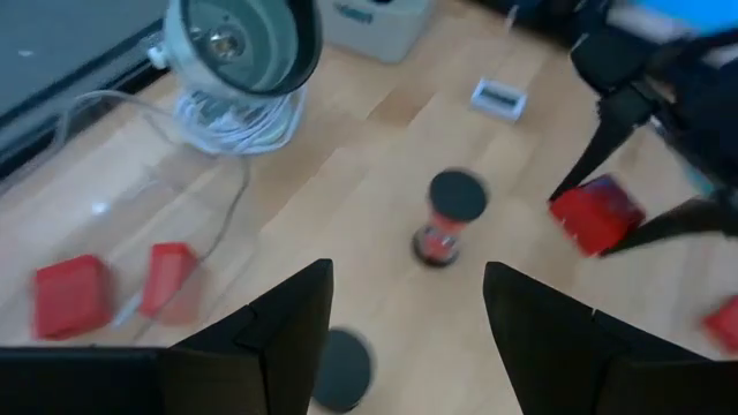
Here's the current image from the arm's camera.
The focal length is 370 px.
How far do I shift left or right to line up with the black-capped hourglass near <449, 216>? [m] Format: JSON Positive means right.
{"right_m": 0.046}
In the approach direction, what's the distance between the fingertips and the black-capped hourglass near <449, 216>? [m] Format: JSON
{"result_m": 0.162}
